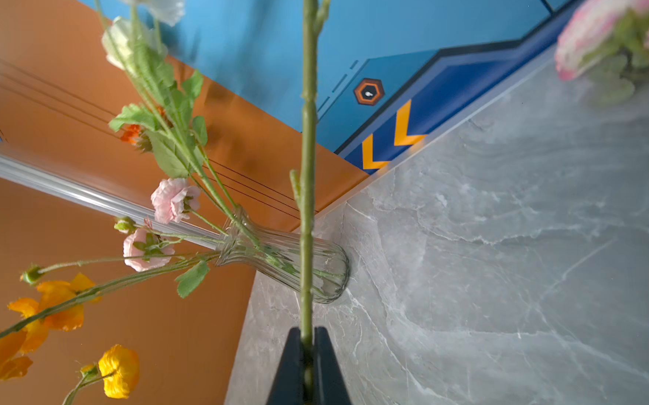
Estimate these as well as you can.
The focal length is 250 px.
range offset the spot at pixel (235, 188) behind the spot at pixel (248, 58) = 27.9 centimetres
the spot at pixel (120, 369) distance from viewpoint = 34.1 centimetres
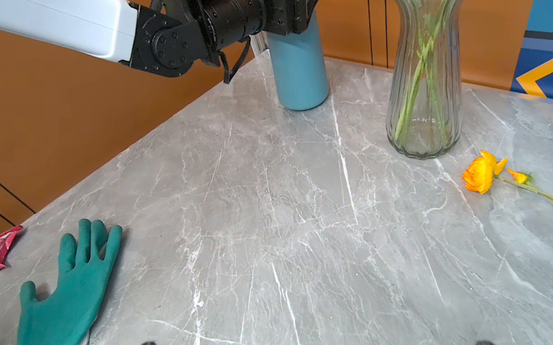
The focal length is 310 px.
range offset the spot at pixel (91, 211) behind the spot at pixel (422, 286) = 25.3 centimetres
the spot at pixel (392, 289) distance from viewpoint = 31.4 centimetres
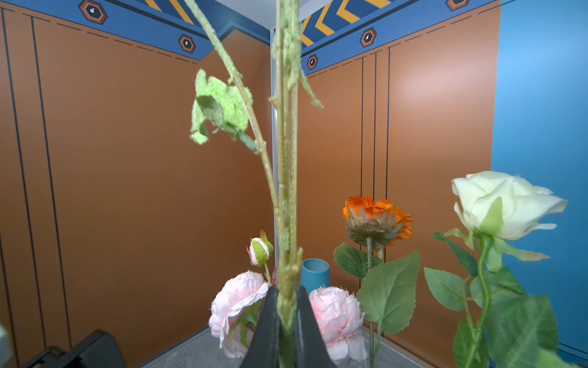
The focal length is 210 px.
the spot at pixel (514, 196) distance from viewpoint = 18.9 centimetres
